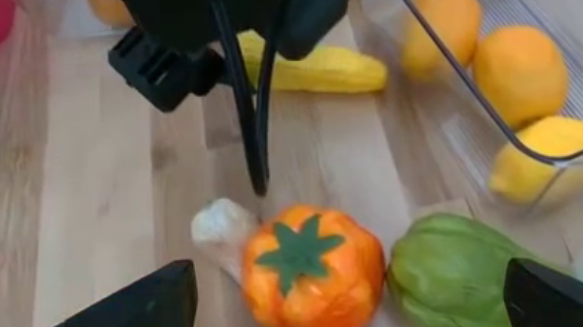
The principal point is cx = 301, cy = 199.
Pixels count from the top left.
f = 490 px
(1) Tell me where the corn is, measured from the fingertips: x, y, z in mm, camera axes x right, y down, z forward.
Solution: (2, -112, 242)
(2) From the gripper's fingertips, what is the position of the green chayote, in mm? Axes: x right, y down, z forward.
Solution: (69, 18, 133)
